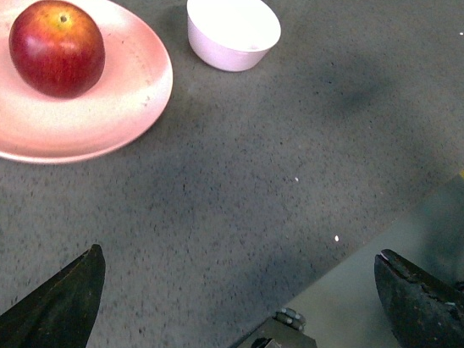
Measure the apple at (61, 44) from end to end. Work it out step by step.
Real size ≈ 8.0 cm
Opposite edges: (25, 81), (90, 16)
Apparent size = √((90 - 25)² + (81 - 16)²) = 92 px
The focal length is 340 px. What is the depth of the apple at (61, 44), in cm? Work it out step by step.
Distance from the camera = focal length × real size / apparent size = 340 × 8.0 / 92 = 29.6 cm
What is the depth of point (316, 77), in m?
0.45
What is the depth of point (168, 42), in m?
0.41
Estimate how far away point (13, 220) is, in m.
0.26
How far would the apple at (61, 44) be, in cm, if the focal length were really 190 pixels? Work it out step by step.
Distance from the camera = focal length × real size / apparent size = 190 × 8.0 / 92 = 16.5 cm
